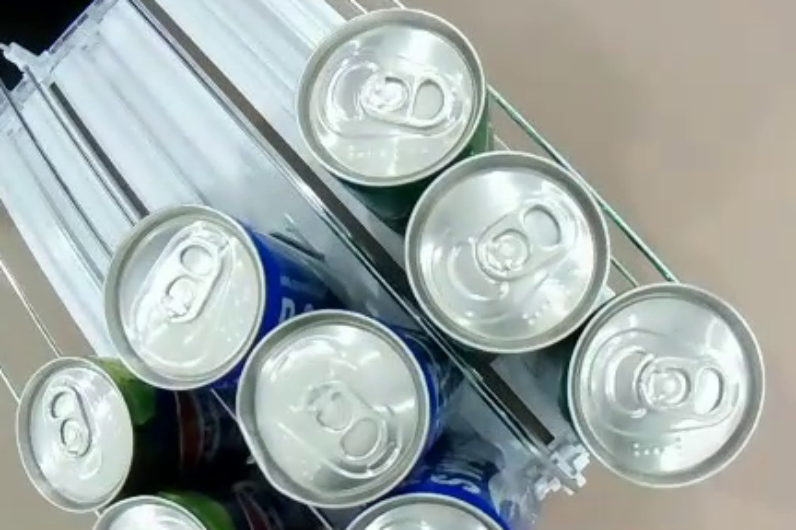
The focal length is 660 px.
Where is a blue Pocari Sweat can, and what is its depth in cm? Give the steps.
Position in the image: (343, 394)
Endpoints: (242, 374), (430, 444)
Span in the image = sqrt((430 - 242)^2 + (444 - 374)^2) = 201 px
Real span: about 5.3 cm
Depth = focal length * real span / span in the image = 660 * 5.3 / 201 = 17.4 cm
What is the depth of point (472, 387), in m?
0.299
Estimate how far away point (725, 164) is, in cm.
29.3
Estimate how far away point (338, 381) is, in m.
0.169
